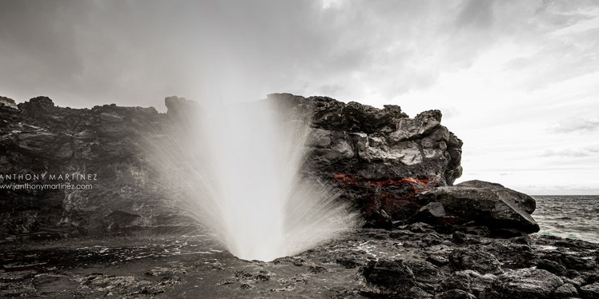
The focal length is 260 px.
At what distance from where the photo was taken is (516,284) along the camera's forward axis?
246 inches

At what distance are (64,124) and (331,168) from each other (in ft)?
84.6

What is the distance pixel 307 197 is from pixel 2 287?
2037 centimetres

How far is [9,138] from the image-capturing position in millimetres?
20933

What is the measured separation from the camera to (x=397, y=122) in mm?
30571

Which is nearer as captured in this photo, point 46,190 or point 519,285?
point 519,285

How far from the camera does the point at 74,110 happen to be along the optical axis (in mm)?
25113

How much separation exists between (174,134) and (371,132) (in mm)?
21848

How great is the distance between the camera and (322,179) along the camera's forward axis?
26.6 m

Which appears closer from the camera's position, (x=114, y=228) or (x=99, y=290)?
(x=99, y=290)

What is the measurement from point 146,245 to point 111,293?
27.7ft

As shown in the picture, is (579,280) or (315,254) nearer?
(579,280)

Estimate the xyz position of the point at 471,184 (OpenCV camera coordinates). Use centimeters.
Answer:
(1453, 293, 2176)

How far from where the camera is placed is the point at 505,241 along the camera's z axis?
14.5 m

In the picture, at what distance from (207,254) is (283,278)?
17.8 ft

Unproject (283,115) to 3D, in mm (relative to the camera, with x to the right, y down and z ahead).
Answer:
(-1860, -3965, 29929)

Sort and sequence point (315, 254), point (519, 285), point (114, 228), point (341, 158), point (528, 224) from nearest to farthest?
point (519, 285) < point (315, 254) < point (528, 224) < point (114, 228) < point (341, 158)

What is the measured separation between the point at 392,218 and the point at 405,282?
18068 mm

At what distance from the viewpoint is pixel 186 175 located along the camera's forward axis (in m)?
24.8

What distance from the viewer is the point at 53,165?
22135 millimetres

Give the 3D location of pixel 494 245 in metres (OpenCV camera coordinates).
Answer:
(9.13, 4.50, 12.08)

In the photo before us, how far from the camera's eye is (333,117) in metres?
29.7

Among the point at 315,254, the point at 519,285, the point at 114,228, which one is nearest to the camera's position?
the point at 519,285
